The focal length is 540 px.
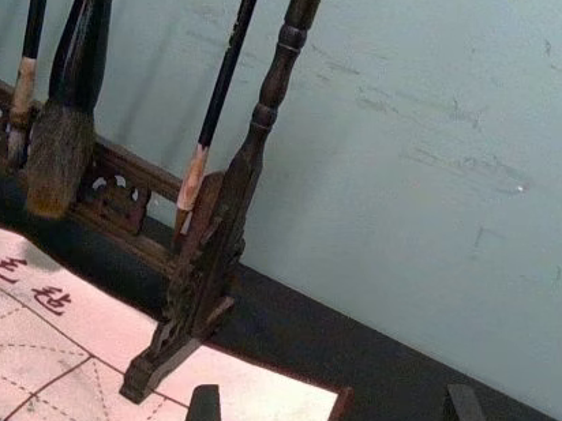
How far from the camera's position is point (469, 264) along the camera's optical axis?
387 millimetres

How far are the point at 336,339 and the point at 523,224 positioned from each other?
0.517 ft

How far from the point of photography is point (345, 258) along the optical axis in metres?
0.421

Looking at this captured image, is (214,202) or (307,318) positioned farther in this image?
(307,318)

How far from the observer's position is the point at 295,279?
1.449 feet

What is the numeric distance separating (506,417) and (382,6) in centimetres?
30.1

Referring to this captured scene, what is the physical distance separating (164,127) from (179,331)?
20.3 centimetres

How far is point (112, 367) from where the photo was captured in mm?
312

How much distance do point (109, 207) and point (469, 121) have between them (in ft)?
0.793

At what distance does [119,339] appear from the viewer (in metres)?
0.333

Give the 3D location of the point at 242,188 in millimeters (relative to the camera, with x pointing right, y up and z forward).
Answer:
(-20, 11, 284)

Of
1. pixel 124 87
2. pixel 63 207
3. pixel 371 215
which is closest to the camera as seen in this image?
pixel 63 207

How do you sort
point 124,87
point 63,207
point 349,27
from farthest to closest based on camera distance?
point 124,87
point 349,27
point 63,207

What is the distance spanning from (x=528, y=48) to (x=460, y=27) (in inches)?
1.77

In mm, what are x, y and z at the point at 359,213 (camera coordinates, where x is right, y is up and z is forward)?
(60, -2, 408)

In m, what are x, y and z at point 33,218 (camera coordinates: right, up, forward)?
(-0.185, -0.006, 0.410)

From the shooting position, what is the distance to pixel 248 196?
0.292 meters

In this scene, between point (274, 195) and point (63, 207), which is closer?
point (63, 207)

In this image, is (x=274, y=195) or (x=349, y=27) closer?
(x=349, y=27)

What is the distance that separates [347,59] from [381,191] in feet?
0.321

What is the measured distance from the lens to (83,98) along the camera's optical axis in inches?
11.51

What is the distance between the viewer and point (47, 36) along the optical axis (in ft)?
1.534

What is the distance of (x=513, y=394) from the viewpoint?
1.320 feet
